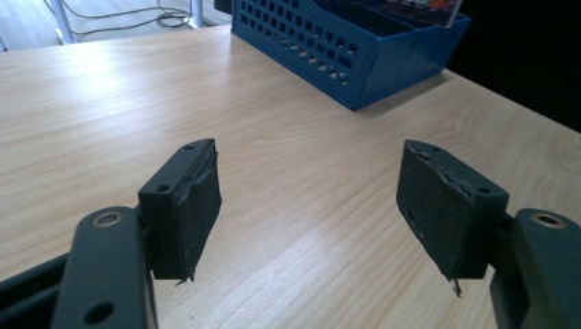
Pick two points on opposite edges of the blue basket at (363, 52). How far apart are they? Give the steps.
Actual span ≈ 30.6 cm
Opposite edges: (254, 45), (445, 65)
Apparent span = √((445 - 254)² + (65 - 45)²) = 192 px
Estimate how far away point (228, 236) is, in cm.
21.0
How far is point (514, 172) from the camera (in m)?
0.328
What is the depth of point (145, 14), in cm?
193.8
